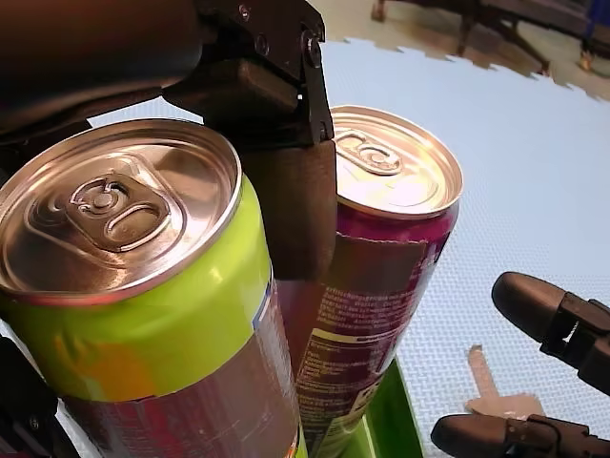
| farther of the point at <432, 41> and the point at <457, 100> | the point at <432, 41> |
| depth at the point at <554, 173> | 50.7 centimetres |
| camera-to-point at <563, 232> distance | 44.5 centimetres |
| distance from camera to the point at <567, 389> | 33.2 centimetres |
